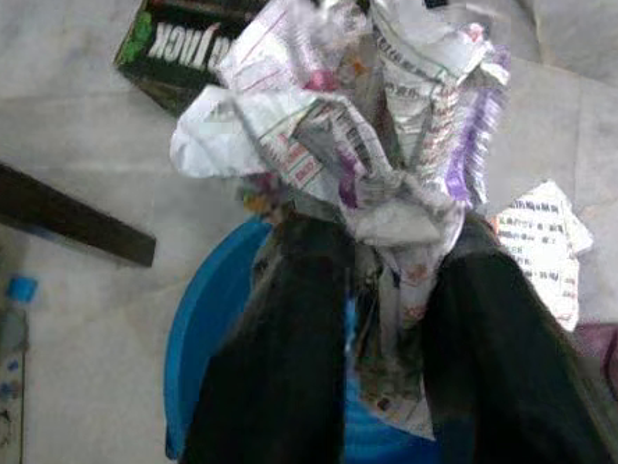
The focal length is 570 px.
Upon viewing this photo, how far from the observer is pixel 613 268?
2.043 feet

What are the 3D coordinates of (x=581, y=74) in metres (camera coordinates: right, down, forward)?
(0.336, -0.193, 0.672)

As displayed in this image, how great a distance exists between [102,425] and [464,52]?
705 millimetres

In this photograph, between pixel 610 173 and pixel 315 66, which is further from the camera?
pixel 610 173

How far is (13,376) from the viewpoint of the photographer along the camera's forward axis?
2.279 ft

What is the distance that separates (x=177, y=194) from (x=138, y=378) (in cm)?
22.3

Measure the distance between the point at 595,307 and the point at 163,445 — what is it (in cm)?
50.8

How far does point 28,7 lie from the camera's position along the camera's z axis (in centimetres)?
81.1

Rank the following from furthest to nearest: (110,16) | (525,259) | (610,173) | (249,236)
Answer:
(110,16), (610,173), (249,236), (525,259)

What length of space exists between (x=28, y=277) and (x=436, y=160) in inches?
29.30

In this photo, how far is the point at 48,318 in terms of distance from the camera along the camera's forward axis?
28.11 inches

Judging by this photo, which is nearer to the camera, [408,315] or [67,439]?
[408,315]

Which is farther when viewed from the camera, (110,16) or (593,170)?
(110,16)

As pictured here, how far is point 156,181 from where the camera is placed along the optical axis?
72.5cm

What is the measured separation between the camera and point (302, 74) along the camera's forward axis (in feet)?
0.275

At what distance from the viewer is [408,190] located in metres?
0.072

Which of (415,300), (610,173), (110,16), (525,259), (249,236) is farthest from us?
(110,16)

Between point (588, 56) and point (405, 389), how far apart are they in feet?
2.358

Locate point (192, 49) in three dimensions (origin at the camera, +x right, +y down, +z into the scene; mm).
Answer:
(-122, -192, 590)

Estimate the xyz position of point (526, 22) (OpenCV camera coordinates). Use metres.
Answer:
(0.277, -0.265, 0.693)

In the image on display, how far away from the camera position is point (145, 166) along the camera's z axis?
0.732m

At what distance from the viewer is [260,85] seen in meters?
0.084

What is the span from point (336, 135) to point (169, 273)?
0.653 metres
